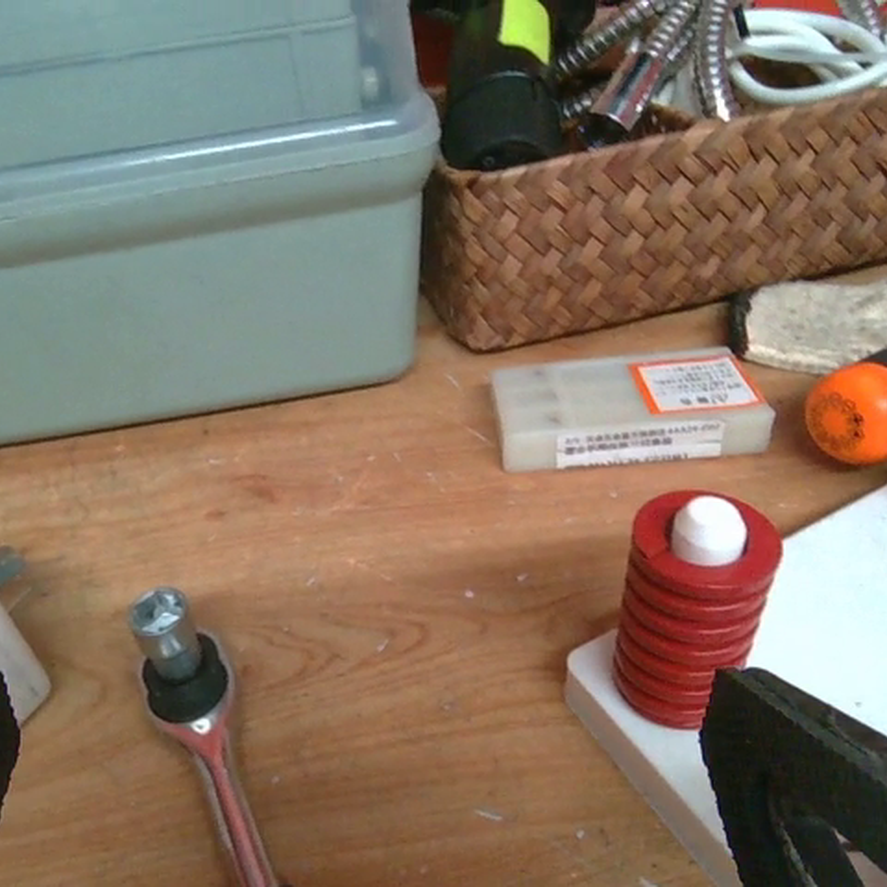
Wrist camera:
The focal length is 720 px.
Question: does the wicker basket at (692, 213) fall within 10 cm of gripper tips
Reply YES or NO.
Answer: NO.

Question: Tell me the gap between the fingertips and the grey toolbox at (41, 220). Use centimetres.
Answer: About 22.0 cm.

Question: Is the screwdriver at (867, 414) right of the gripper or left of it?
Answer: From what I can see, right.

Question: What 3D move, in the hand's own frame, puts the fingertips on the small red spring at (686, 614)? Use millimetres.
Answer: Move 69 mm right, 24 mm down and 50 mm forward.

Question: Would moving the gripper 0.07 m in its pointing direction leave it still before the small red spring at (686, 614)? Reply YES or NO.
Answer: NO.

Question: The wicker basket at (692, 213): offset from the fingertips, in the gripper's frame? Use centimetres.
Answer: The hand-frame displacement from the fingertips to the wicker basket at (692, 213) is 14.3 cm right, 3.1 cm up and 25.2 cm forward.

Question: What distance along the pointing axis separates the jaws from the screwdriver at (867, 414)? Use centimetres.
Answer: Roughly 13.9 cm.

